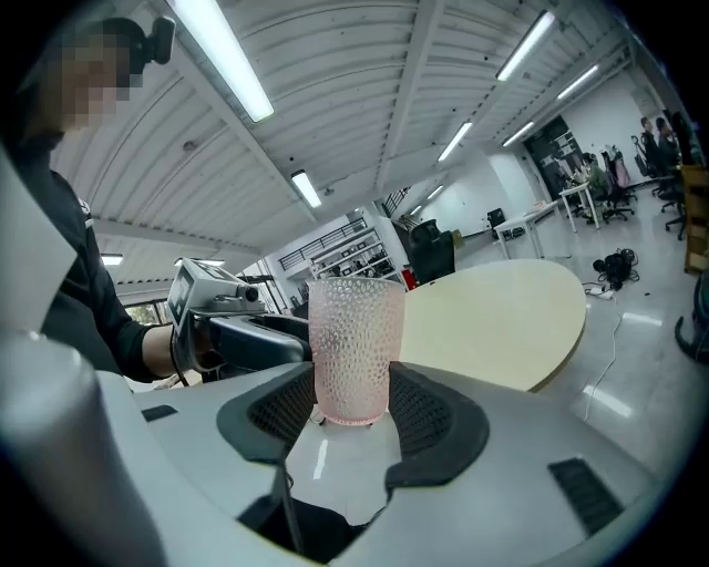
Query: Find the distance between point x=318, y=162 and the camera.
Result: The range from the camera to point x=318, y=162 is 246 cm.
Query: Of the cup seen at x=356, y=348 and point x=350, y=184, which is a longer way from the camera?
Result: Of the cup seen at x=356, y=348 and point x=350, y=184, the camera is farther from point x=350, y=184.
Query: What's the camera depth reading for point x=331, y=144?
Result: The z-distance from the camera to point x=331, y=144 is 218 cm.
Query: What is the distance between the camera and point x=315, y=195?
Result: The distance between the lens and point x=315, y=195 is 276 cm.
Query: From the cup seen at x=356, y=348, how far is point x=318, y=162?
Result: The direct distance between the cup seen at x=356, y=348 and point x=318, y=162 works out to 316 cm.
Query: nearer the camera? point x=234, y=348 or point x=221, y=207
Result: Of point x=234, y=348 and point x=221, y=207, the shallower in depth is point x=234, y=348.
Query: Distance of point x=234, y=348 relative to point x=350, y=184?
Result: The actual distance between point x=350, y=184 and point x=234, y=348 is close to 422 cm.
